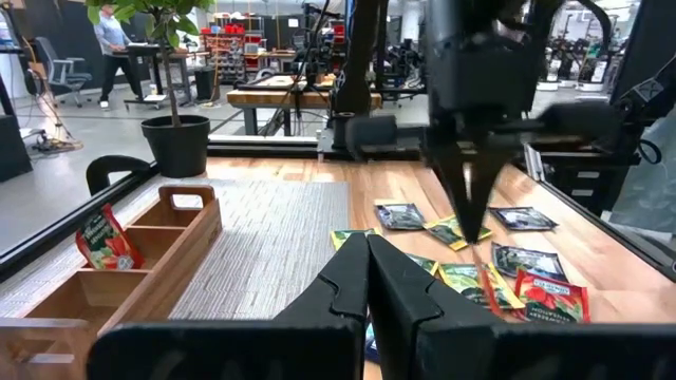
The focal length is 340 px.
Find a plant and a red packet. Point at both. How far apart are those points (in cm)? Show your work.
Plant: pixel (167, 24), depth ~ 54.3 cm
Red packet: pixel (555, 300), depth ~ 33.8 cm
Offset in the image plane ~ 61.9 cm
Depth offset = 54.3 - 33.8 = 20.5 cm
Straight-line distance = sqrt(offset in the image plane**2 + depth offset**2) = sqrt(61.9**2 + 20.5**2) = 65.2 cm
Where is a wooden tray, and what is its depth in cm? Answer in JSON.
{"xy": [101, 299], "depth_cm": 30.5}
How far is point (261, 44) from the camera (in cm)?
427.7
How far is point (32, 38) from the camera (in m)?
3.930
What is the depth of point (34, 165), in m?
3.184
